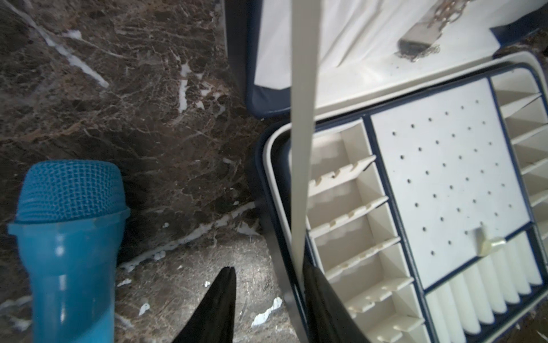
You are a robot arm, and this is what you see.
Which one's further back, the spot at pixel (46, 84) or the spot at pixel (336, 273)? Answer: the spot at pixel (46, 84)
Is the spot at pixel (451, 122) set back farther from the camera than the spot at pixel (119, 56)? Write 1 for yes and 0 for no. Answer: 0
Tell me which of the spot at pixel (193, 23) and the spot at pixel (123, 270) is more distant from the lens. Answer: the spot at pixel (193, 23)
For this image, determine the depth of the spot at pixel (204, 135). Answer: 6.2 in
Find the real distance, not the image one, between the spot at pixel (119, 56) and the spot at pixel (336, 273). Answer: 8.1 in
